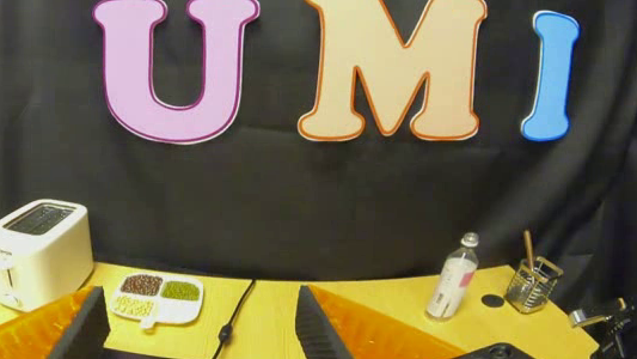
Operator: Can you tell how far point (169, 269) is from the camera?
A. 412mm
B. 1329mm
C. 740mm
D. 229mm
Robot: C.
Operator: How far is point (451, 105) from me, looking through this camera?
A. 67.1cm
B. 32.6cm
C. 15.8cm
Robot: A.
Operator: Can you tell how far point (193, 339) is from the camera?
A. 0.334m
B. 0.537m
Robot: B.
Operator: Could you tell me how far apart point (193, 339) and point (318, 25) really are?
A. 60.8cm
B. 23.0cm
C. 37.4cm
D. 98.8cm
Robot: A.
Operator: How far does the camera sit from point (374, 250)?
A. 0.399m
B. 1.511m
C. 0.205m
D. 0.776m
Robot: D.
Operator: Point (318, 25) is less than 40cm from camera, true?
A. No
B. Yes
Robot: A.
